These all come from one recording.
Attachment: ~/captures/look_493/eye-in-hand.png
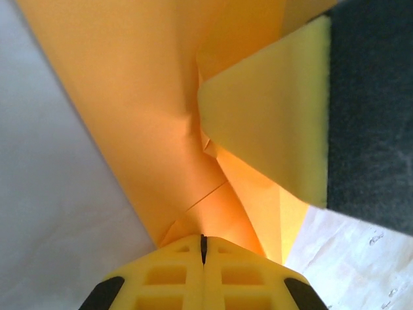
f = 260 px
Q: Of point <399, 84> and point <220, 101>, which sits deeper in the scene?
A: It would be point <220, 101>.
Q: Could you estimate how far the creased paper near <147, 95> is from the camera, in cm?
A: Its depth is about 7.4 cm.
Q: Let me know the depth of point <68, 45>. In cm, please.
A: That's 6.2 cm.
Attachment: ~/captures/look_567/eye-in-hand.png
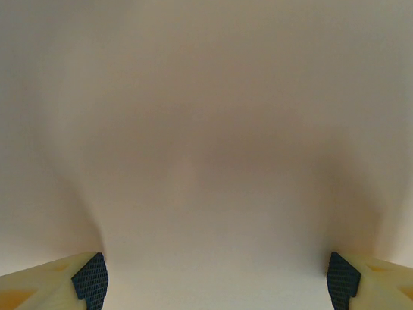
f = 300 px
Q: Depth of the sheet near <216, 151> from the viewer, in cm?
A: Looks like 8.2 cm.
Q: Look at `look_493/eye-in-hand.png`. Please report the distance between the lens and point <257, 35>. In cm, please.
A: Depth: 7.9 cm.
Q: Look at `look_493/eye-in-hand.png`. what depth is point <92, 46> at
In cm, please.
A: 6.5 cm from the camera.
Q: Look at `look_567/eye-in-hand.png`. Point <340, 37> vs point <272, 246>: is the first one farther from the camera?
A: no
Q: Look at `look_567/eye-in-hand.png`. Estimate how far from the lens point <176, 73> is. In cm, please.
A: About 7.4 cm.
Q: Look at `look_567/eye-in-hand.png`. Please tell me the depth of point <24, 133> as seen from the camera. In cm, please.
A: About 8.3 cm.
